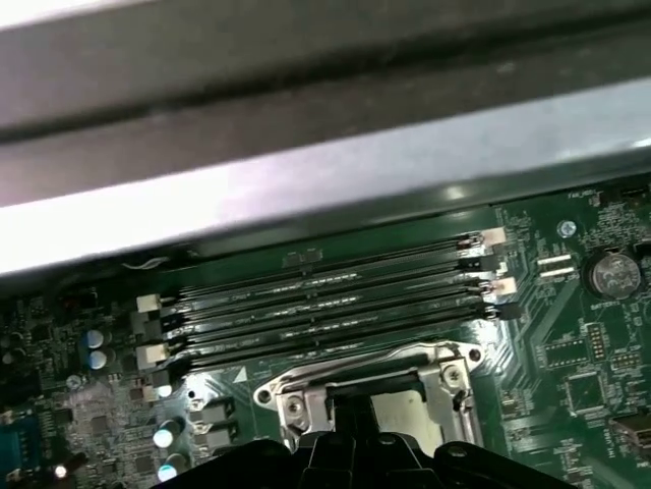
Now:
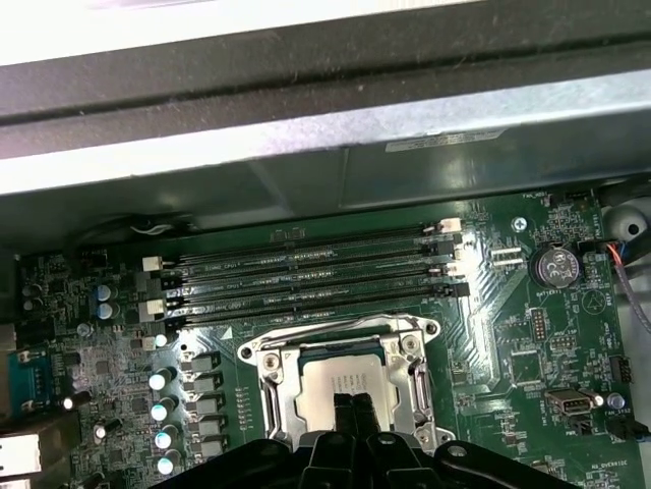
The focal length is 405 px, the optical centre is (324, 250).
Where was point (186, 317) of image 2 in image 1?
[192, 360]
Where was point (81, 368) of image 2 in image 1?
[75, 426]
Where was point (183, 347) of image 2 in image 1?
[191, 395]
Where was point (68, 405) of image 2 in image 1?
[61, 473]
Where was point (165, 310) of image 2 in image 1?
[167, 355]
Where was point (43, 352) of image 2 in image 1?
[29, 411]
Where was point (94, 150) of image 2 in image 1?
[18, 213]
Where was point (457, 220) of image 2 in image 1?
[499, 231]
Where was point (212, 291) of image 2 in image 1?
[220, 328]
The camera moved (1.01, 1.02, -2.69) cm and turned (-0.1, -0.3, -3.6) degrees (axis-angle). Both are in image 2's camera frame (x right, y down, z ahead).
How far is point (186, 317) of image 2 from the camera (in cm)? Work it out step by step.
In image 1: (192, 360)
Lens distortion: small
Without the rotation = (192, 360) rotated by (0.1, 0.3, 3.6) degrees = (188, 351)
Shift in y = 351 - 317 = 34 px
Pixels from centre = 351 - 250 = 101 px
Depth = (focal length × move down - pixels from centre × move ahead) / shift = (405 × 1.02 - 101 × (-2.69)) / 34 = (413.1 - (-271.69)) / 34 = 684.79 / 34 = 20.1 cm
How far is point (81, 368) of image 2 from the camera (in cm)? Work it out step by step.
In image 1: (75, 426)
Lens distortion: small
Without the rotation = (75, 426) rotated by (0.1, 0.3, 3.6) degrees = (68, 409)
Shift in y = 409 - 368 = 41 px
Pixels from centre = 409 - 250 = 159 px
Depth = (focal length × move down - pixels from centre × move ahead) / shift = (405 × 1.02 - 159 × (-2.69)) / 41 = (413.1 - (-427.71)) / 41 = 840.81 / 41 = 20.5 cm
